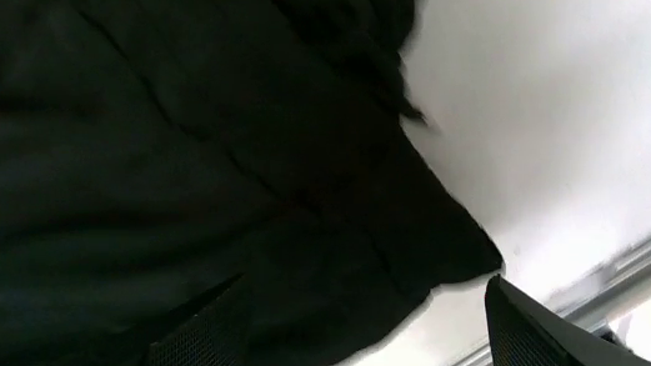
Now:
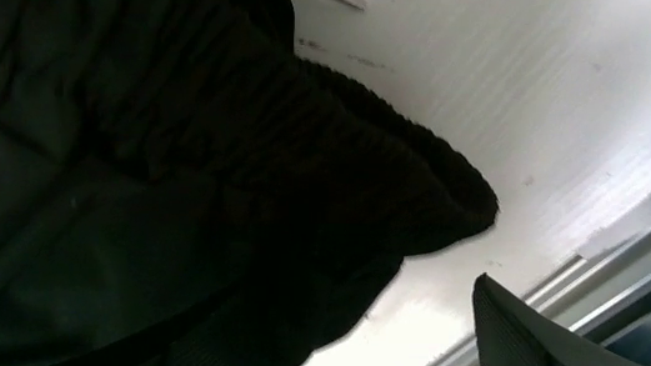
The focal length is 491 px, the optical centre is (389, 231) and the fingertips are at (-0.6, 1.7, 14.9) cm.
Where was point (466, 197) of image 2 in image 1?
[485, 238]
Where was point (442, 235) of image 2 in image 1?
[467, 269]
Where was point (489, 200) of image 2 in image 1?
[496, 249]
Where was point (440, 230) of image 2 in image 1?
[465, 264]
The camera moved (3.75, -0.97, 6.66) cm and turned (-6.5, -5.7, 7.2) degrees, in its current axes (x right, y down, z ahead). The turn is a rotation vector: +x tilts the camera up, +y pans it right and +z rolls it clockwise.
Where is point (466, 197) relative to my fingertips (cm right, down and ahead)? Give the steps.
In image 1: (485, 238)
Lens distortion: small
With the camera's turn undone = (485, 238) rotated by (6.5, 5.7, -7.2) degrees = (534, 166)
Shift in x = 534 - 466 = 68 px
Pixels from centre = 534 - 389 = 145 px
Depth = (focal length * move right - pixels from centre * move ahead) / shift = (491 * 3.75 - 145 * 6.66) / 68 = (1841.25 - 965.7) / 68 = 875.55 / 68 = 12.9 cm
Right of the camera = (x - centre x) * depth / focal length = (466 - 389) * 12.9 / 491 = 2.0 cm
Down from the camera = (y - centre y) * depth / focal length = (197 - 231) * 12.9 / 491 = -0.9 cm
Offset = (right, down, depth) - fingertips = (2.0, -0.9, 12.9) - (-0.6, 1.7, 14.9) = (2.6, -2.6, -2.0) cm
Is that point where the fingertips would close? no
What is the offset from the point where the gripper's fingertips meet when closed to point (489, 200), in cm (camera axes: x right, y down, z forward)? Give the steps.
In image 1: (496, 249)
Lens distortion: small
With the camera's turn undone = (496, 249) rotated by (6.5, 5.7, -7.2) degrees = (547, 176)
Shift in x = 547 - 489 = 58 px
Pixels from centre = 547 - 389 = 158 px
Depth = (focal length * move right - pixels from centre * move ahead) / shift = (491 * 3.75 - 158 * 6.66) / 58 = (1841.25 - 1052.28) / 58 = 788.97 / 58 = 13.6 cm
Right of the camera = (x - centre x) * depth / focal length = (489 - 389) * 13.6 / 491 = 2.8 cm
Down from the camera = (y - centre y) * depth / focal length = (200 - 231) * 13.6 / 491 = -0.9 cm
Offset = (right, down, depth) - fingertips = (2.8, -0.9, 13.6) - (-0.6, 1.7, 14.9) = (3.4, -2.6, -1.3) cm
Is that point where the fingertips would close? no
